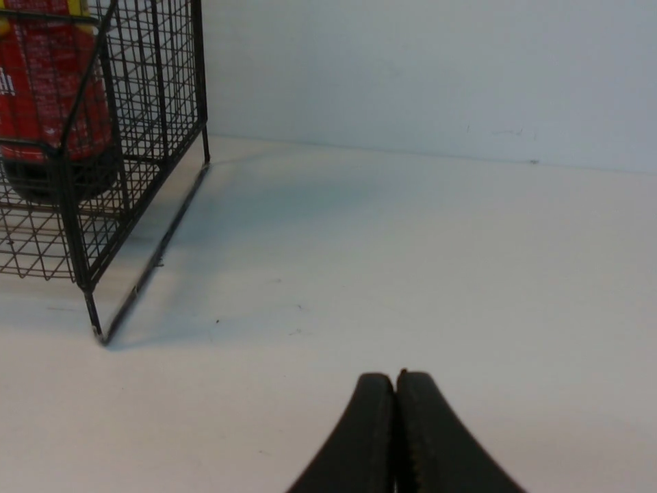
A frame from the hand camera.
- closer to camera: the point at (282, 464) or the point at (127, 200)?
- the point at (282, 464)
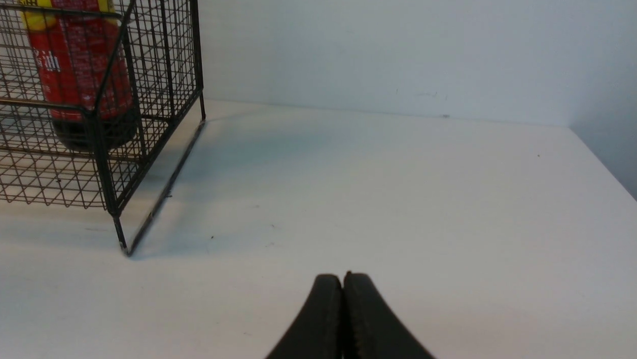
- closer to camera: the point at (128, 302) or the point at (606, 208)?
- the point at (128, 302)
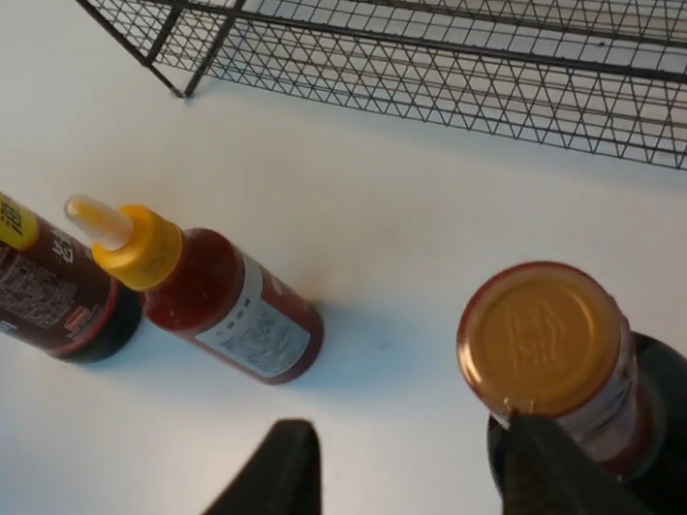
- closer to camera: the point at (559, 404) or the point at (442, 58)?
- the point at (559, 404)
